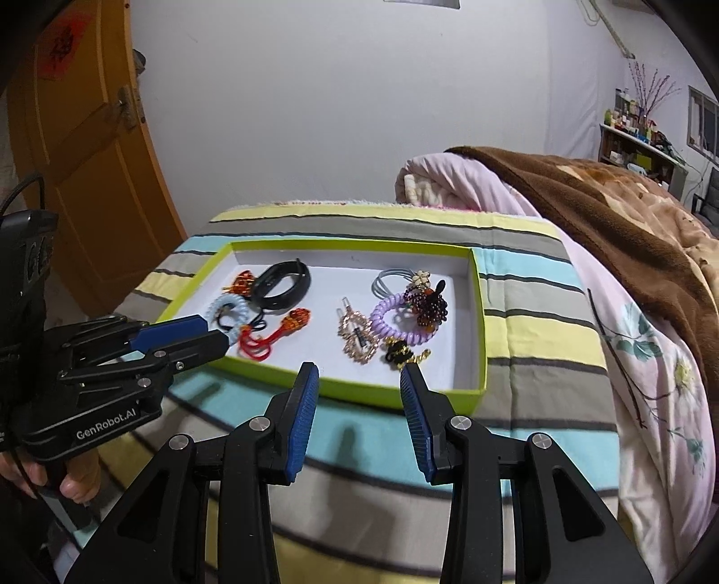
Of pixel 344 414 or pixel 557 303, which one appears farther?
pixel 557 303

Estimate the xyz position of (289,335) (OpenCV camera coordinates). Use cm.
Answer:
(-5.7, 2.8, 22.8)

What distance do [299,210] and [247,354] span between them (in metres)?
0.278

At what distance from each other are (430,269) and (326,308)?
107mm

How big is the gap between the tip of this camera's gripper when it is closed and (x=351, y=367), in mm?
70

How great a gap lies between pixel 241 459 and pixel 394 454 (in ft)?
0.374

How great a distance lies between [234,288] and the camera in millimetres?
273

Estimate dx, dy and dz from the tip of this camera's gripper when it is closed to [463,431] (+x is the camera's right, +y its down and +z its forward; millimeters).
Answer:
(31, 3, -56)

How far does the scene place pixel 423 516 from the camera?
11.7cm

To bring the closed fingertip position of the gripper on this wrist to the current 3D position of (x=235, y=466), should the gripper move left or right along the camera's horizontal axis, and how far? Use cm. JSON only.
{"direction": "left", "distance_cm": 3.4}

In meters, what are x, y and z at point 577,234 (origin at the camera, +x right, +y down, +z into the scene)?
(0.400, -0.122, 0.373)

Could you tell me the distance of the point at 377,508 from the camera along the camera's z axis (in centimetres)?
12.5

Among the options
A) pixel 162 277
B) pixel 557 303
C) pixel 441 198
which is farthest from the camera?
pixel 441 198

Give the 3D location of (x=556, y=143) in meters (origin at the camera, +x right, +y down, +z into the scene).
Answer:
(1.272, -1.013, 1.199)

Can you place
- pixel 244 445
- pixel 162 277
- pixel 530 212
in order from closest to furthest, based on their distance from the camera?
pixel 244 445 < pixel 162 277 < pixel 530 212

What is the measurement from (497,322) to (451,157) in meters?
0.509

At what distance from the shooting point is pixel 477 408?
160 mm

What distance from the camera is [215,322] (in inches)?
9.68

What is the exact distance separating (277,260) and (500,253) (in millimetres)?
253

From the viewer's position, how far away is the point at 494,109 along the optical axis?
1.058 meters

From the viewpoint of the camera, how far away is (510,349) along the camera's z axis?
18.8 centimetres

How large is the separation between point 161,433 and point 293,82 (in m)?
1.256

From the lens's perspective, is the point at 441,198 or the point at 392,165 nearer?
the point at 441,198

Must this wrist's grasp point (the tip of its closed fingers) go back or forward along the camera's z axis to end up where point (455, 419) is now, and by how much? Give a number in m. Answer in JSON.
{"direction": "back", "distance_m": 0.051}

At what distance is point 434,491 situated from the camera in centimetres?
12.7

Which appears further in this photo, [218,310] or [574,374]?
[218,310]

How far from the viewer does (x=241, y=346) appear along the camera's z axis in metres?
0.215
